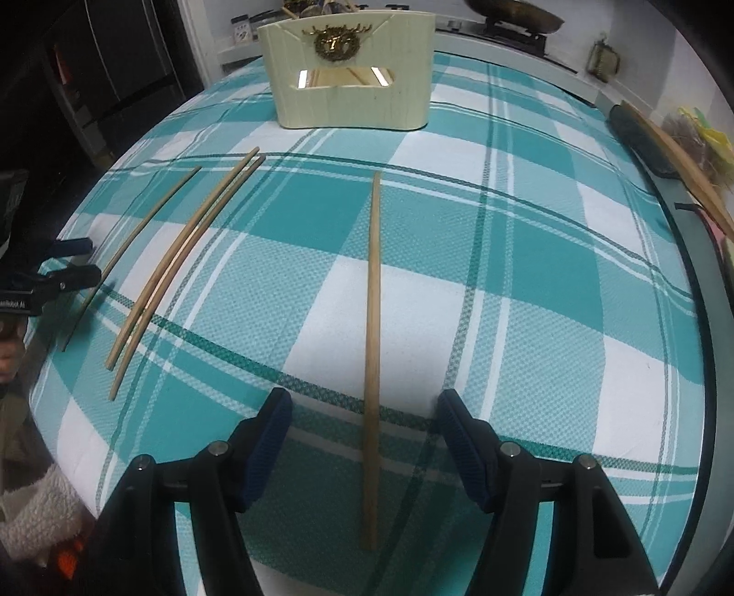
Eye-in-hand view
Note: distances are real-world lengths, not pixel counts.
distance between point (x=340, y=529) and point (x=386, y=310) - 11.3 cm
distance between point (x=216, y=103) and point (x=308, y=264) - 43.0 cm
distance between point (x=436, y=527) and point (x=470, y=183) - 22.6 cm
